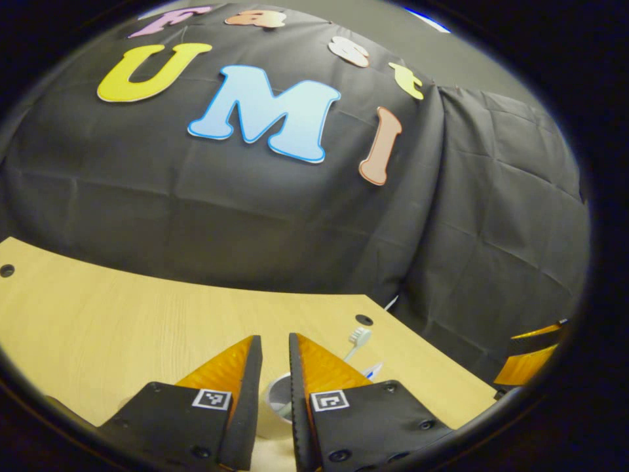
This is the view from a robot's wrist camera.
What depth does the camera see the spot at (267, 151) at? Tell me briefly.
Close to 564 millimeters.
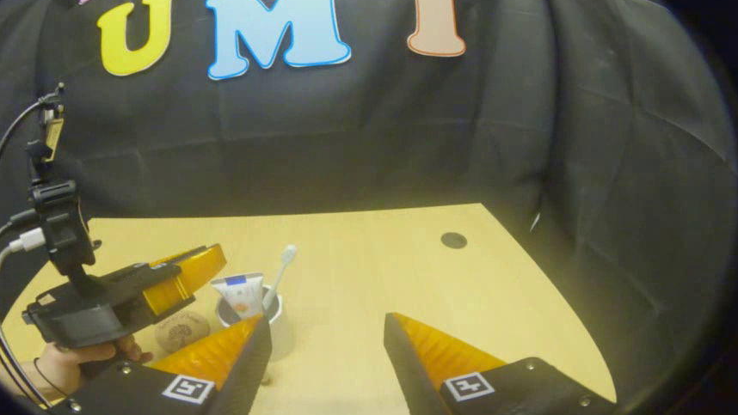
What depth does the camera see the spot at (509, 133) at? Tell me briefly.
Close to 653 millimeters.
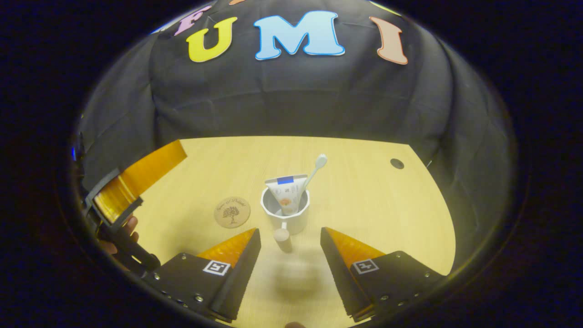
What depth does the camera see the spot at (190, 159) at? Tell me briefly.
Close to 478 millimeters.
